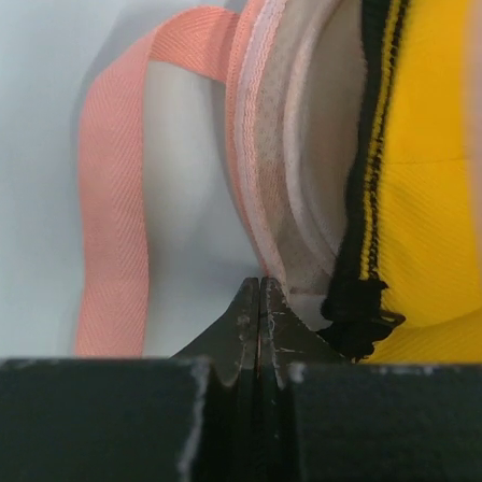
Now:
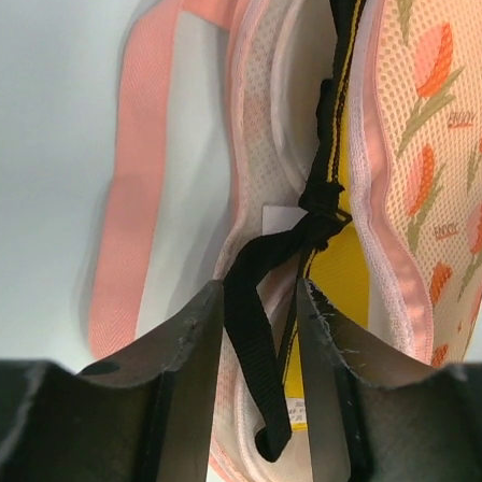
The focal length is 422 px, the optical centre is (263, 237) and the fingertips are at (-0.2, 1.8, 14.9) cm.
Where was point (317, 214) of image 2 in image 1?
[351, 322]
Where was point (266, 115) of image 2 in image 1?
[284, 186]
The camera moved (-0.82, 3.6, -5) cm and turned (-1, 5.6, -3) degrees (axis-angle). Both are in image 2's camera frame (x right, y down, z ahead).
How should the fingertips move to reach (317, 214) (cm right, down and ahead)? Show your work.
Match in image 1: (351, 322)
Lens distortion: small
With the camera's turn undone = (351, 322) rotated by (1, -5.6, 3) degrees = (304, 316)
Disparity in y = 316 - 214 = 102 px
Pixels from centre = 316 - 237 = 79 px
Depth = (focal length * move down - pixels from centre * move ahead) / disparity = (422 * 3.6 - 79 * (-5)) / 102 = (1519.2 - (-395)) / 102 = 1914.2 / 102 = 18.8 cm
Right of the camera = (x - centre x) * depth / focal length = (317 - 263) * 18.8 / 422 = 2.4 cm
Down from the camera = (y - centre y) * depth / focal length = (214 - 237) * 18.8 / 422 = -1.0 cm
Offset = (right, down, depth) - fingertips = (2.4, -1.0, 18.8) - (-0.2, 1.8, 14.9) = (2.6, -2.8, 3.9) cm
Would closing now pinch that exact spot? no
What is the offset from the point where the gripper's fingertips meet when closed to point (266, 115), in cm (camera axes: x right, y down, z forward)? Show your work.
Match in image 1: (284, 186)
Lens distortion: small
With the camera's turn undone = (284, 186) rotated by (1, -5.6, 3) degrees = (246, 179)
Disparity in y = 179 - 115 = 64 px
Pixels from centre = 179 - 237 = -58 px
Depth = (focal length * move down - pixels from centre * move ahead) / disparity = (422 * 3.6 - (-58) * (-5)) / 64 = (1519.2 - 290) / 64 = 1229.2 / 64 = 19.2 cm
Right of the camera = (x - centre x) * depth / focal length = (266 - 263) * 19.2 / 422 = 0.1 cm
Down from the camera = (y - centre y) * depth / focal length = (115 - 237) * 19.2 / 422 = -5.6 cm
Offset = (right, down, depth) - fingertips = (0.1, -5.6, 19.2) - (-0.2, 1.8, 14.9) = (0.3, -7.4, 4.3) cm
Would closing now pinch that exact spot? no
